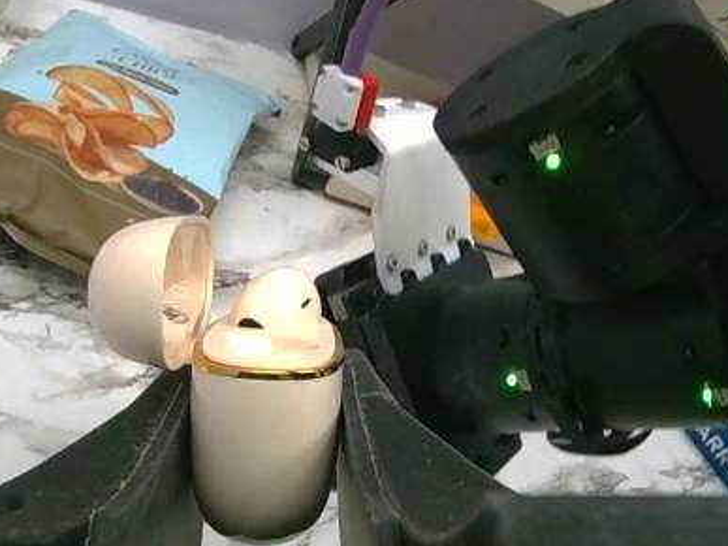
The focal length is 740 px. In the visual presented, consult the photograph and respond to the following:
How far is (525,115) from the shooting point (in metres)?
0.178

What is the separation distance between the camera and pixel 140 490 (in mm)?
78

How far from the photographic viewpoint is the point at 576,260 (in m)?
0.197

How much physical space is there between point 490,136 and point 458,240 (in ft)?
0.386

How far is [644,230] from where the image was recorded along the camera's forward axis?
0.621 feet

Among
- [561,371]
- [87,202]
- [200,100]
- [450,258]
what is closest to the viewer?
[561,371]

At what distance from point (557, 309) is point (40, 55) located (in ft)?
1.401

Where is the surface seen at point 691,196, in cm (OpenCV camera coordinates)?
(8.1, -1.9, 18.9)

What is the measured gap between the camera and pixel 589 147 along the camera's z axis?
180mm

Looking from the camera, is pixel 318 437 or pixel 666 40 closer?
pixel 318 437

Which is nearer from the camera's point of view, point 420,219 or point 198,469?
point 198,469

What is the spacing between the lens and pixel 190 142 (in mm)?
491

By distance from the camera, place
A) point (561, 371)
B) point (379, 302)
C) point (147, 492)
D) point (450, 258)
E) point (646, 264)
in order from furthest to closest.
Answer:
point (450, 258)
point (379, 302)
point (561, 371)
point (646, 264)
point (147, 492)

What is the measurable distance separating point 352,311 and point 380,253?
0.025 metres

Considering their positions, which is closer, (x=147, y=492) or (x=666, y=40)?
(x=147, y=492)

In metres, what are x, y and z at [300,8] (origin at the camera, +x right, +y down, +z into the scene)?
(-0.066, -0.268, 0.744)

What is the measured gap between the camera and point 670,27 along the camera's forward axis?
169 millimetres

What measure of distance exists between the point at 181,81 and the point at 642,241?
424 mm

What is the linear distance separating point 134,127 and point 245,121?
0.089 meters

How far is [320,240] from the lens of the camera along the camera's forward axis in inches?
22.54

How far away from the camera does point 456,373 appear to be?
0.258 metres

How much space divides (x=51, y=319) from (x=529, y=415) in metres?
0.280

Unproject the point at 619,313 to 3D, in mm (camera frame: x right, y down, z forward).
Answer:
(73, 12, 217)
